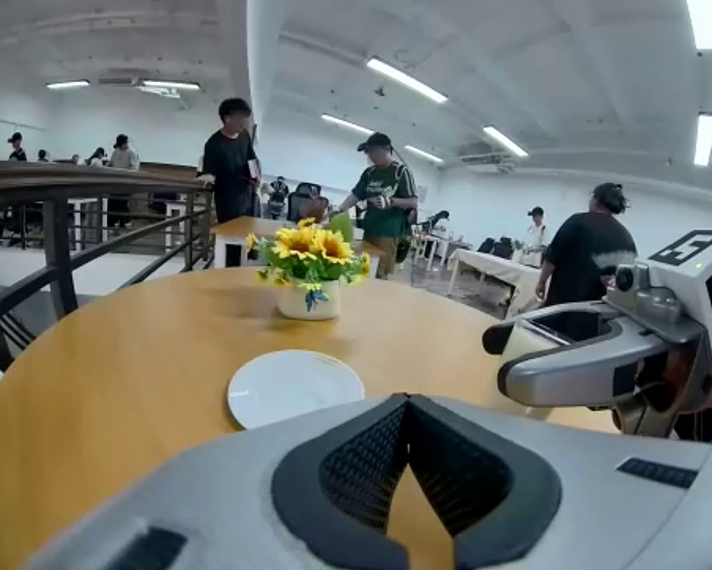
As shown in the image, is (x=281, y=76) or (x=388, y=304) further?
(x=281, y=76)

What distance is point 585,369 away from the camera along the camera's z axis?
8.1cm

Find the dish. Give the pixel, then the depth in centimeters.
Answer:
(295, 388), 28.1 centimeters

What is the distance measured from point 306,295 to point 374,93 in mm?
5190

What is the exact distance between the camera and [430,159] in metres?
5.93

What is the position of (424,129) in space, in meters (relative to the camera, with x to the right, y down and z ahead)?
(1.535, -3.827, 5.023)

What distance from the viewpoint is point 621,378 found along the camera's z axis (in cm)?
7.1

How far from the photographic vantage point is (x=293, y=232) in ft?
1.49

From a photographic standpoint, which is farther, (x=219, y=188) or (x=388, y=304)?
(x=219, y=188)

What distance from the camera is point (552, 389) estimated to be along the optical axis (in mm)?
90

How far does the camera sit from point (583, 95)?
195.1 centimetres

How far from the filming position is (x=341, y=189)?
19.835ft

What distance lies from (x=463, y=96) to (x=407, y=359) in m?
4.93

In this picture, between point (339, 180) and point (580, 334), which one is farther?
point (339, 180)

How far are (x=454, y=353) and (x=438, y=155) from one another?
6818 mm

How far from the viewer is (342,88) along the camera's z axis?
12.977 ft

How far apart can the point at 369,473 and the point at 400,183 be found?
183.6 centimetres

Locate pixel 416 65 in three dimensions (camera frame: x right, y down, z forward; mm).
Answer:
(781, -3485, 2858)
